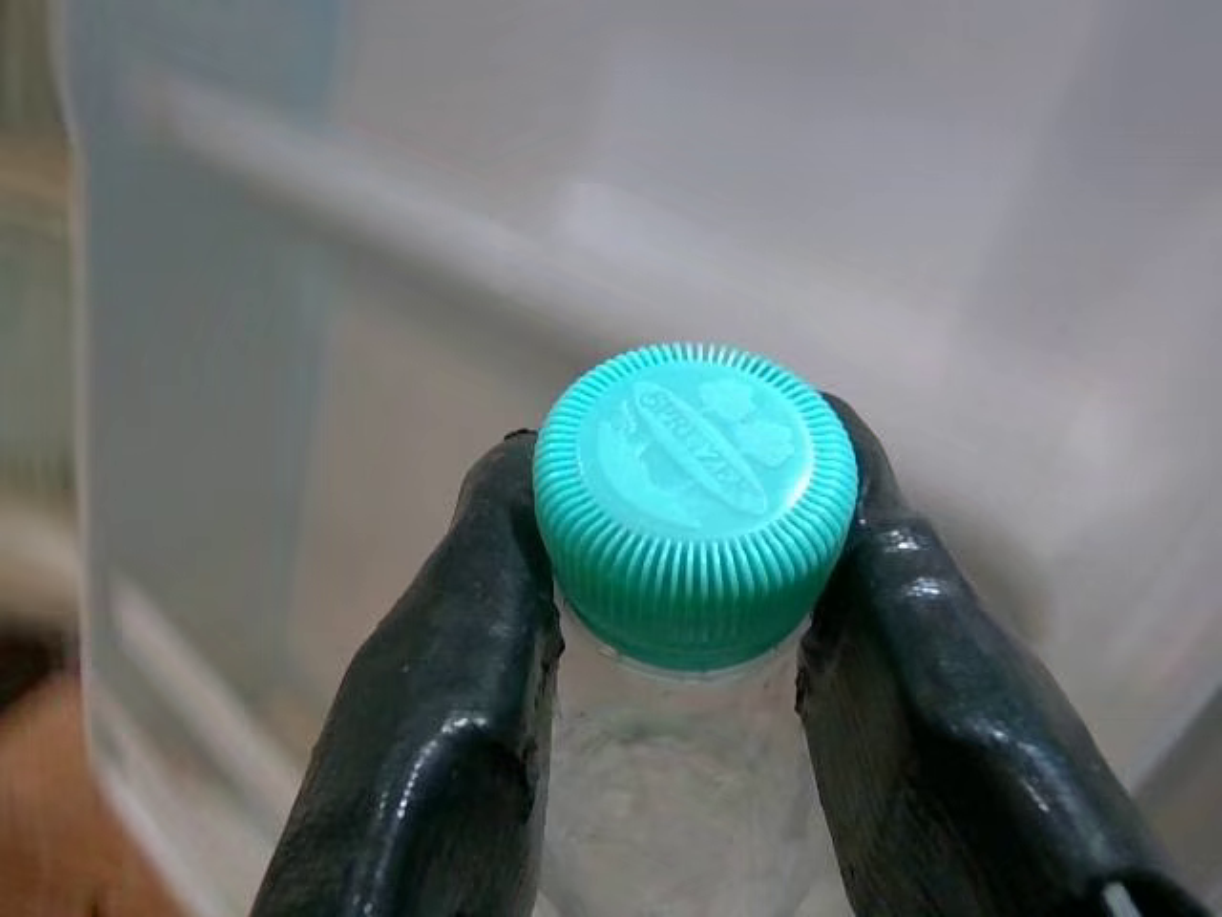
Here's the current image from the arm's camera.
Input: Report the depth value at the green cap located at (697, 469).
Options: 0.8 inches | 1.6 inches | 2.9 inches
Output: 2.9 inches
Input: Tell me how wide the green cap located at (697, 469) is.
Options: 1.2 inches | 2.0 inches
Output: 1.2 inches
